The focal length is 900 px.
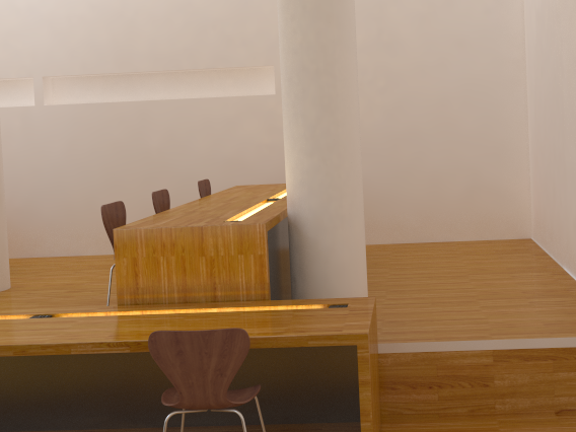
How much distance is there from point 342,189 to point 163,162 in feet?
12.1

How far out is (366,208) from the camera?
8.02m

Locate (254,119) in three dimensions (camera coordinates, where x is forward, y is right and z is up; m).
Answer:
(8.08, -0.30, 0.87)

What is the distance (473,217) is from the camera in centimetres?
790

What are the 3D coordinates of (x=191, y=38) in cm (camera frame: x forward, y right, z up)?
(808, -86, 160)

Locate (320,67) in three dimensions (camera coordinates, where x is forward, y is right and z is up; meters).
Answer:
(4.75, 0.17, 0.79)

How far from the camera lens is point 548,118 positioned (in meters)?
6.62

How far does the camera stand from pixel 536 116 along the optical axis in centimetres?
720

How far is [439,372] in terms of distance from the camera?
4.38m

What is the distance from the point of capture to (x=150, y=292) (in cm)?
455

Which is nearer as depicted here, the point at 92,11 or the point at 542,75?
the point at 542,75

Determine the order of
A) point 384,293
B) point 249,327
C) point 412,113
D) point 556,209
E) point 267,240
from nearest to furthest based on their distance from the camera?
1. point 249,327
2. point 267,240
3. point 384,293
4. point 556,209
5. point 412,113

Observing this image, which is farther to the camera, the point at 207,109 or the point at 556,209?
the point at 207,109

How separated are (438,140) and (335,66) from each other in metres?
3.30

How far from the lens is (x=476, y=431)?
13.7 feet

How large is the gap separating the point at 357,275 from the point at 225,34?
12.4ft

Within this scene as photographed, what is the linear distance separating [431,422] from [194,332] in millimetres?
1472

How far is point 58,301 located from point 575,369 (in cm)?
342

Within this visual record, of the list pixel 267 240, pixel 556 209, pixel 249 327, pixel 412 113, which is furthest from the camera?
pixel 412 113

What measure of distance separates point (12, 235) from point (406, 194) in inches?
142

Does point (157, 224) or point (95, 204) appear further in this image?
point (95, 204)

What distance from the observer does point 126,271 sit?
4560 mm

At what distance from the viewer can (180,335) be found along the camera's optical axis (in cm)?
347
